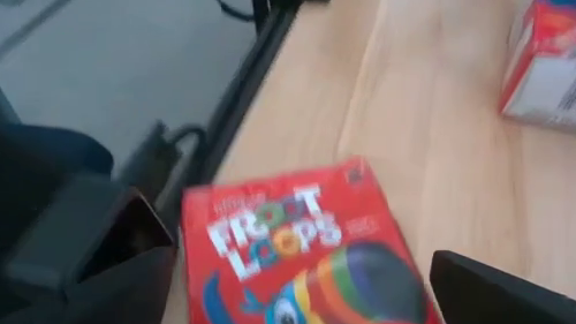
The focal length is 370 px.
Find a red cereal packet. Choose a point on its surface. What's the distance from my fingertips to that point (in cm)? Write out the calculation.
Where the fingertips would meet: at (309, 261), depth ≈ 10.9 cm
Red cereal packet: at (311, 300), depth ≈ 11.2 cm
Ahead = object depth - fingertip depth = 11.2 - 10.9 = 0.3 cm
Right of the fingertips ≈ 0.1 cm
Down from the fingertips ≈ 1.2 cm
Total distance = √(ahead² + right² + down²) = √(0.3² + 0.1² + 1.2²) = 1.2 cm
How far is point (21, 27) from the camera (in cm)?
188.4
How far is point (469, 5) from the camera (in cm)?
27.1
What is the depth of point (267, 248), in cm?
12.4
